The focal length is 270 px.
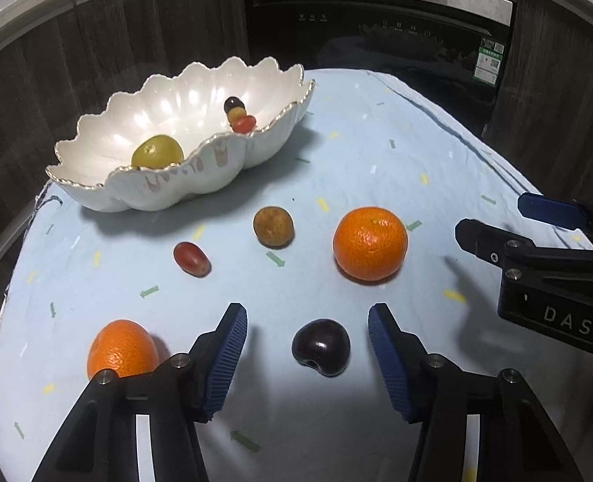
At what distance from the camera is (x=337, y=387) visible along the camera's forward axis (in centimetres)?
12.1

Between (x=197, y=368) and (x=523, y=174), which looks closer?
(x=197, y=368)

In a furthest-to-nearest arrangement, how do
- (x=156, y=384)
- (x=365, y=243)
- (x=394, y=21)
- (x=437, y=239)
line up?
(x=394, y=21) > (x=437, y=239) > (x=365, y=243) > (x=156, y=384)

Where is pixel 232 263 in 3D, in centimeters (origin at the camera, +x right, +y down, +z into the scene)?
(-4.2, 1.5, 17.5)

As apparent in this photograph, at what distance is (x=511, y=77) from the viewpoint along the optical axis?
289 mm

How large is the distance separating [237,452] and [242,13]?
78.9 cm

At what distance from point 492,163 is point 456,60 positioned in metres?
0.269

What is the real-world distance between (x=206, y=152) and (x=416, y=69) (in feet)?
1.531

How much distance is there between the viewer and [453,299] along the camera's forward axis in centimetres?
14.6

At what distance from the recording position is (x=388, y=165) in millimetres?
235

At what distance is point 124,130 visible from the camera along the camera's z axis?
0.923ft

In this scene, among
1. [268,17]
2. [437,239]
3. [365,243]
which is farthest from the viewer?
[268,17]

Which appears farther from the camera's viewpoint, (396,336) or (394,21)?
(394,21)

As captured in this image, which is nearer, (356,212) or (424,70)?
(356,212)

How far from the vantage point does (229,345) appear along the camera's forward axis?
9.7 centimetres

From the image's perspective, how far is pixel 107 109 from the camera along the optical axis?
26.5 cm

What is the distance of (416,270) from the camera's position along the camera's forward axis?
0.162 metres

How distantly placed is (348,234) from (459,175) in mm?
157

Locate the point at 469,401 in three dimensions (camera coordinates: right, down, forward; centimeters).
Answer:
(5.1, 4.8, 5.8)

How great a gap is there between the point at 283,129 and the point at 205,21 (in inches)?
22.15

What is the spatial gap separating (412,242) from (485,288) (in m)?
0.062

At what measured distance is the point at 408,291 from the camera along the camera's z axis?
0.153 m

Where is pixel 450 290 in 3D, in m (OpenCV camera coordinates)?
(0.096, 0.032, 0.150)
